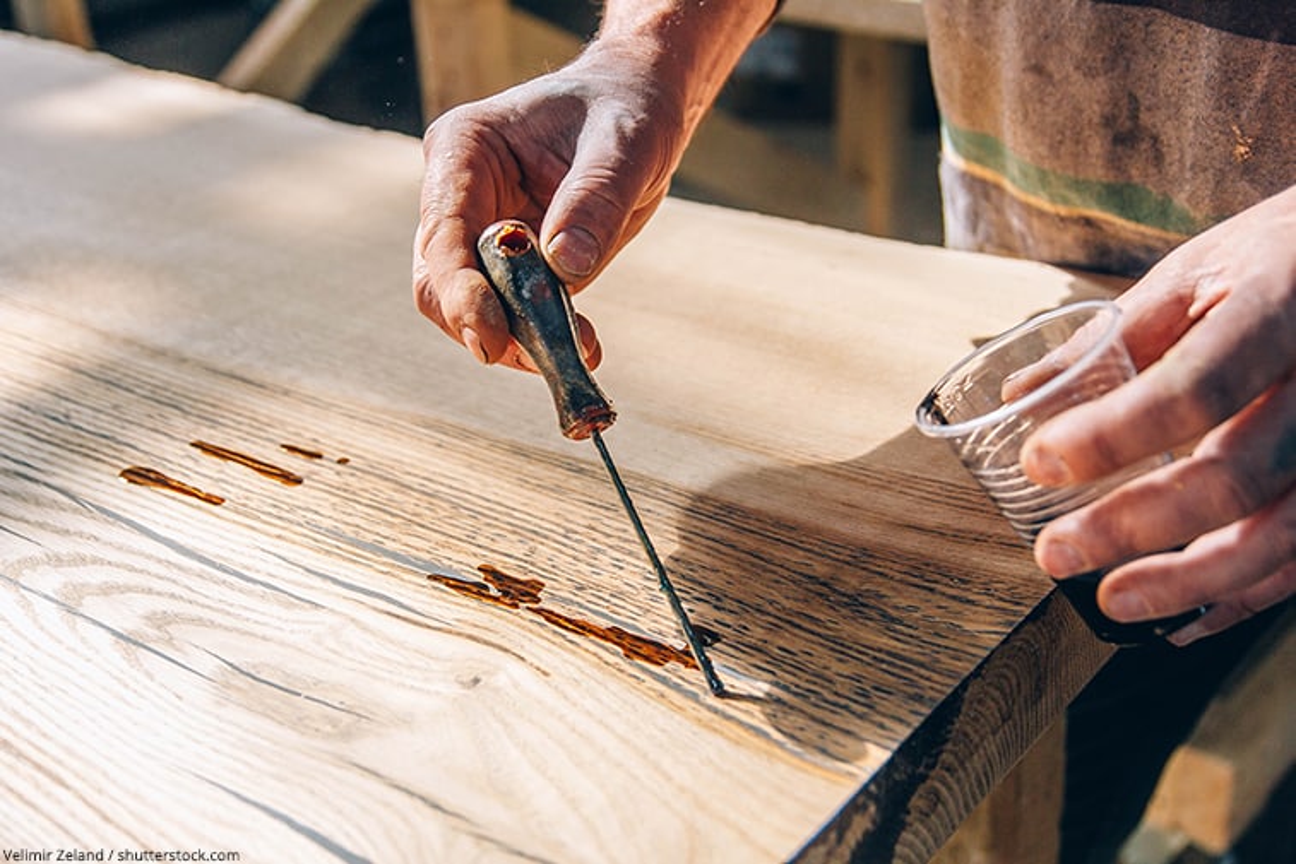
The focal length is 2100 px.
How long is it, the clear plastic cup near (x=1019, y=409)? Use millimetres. 104 millimetres
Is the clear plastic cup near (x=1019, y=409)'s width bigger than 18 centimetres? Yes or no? no
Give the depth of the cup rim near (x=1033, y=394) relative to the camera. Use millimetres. 644 millimetres
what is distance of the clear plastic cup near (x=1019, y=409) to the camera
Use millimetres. 641 millimetres
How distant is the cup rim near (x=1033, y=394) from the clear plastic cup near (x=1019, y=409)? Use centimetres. 0.7 centimetres
